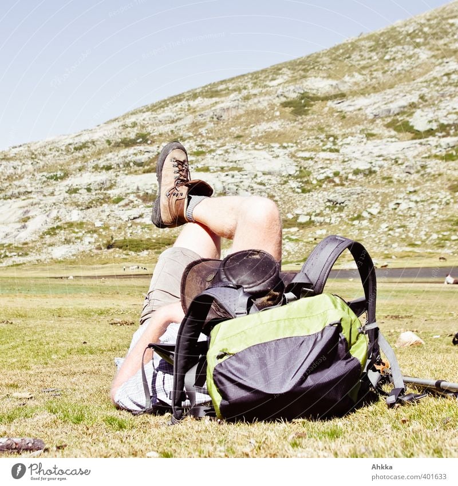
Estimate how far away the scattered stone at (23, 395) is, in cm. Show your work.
Edge pixels: (11, 395), (33, 396)
Real span ≈ 24.5 cm
Span in the image = √((33 - 11)² + (396 - 395)²) = 22 px
Focal length ≈ 500 px
Distance = focal length · real span / span in the image = 500 · 24.5 / 22 = 556.8 cm
